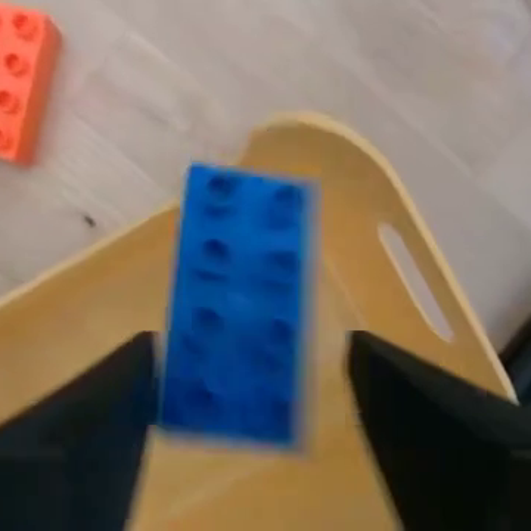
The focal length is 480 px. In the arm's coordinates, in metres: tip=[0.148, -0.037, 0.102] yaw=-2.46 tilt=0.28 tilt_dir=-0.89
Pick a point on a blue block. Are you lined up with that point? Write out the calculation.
Blue block: at (241, 301)
Where the gripper would land: (253, 349)
Error right in the picture ≈ -0.004 m
Error up in the picture ≈ 0.012 m
Picture right, in the arm's axes = (cos(yaw), sin(yaw)) = (cos(-2.46), sin(-2.46)) = (-0.777, -0.630)
Picture up, in the arm's axes = (-sin(yaw), cos(yaw)) = (0.630, -0.777)
Move = error right × picture right + error up × picture up = -0.004 × (-0.777, -0.630) + 0.012 × (0.630, -0.777) = (0.011, -0.007) m
Target = tip + move = (0.148, -0.037) + (0.011, -0.007) = (0.159, -0.044) m
Length of the move = √(0.011² + (-0.007)²) = 0.013 m
Lined up (within 0.02 m)? 0.013 < 0.02, so yes
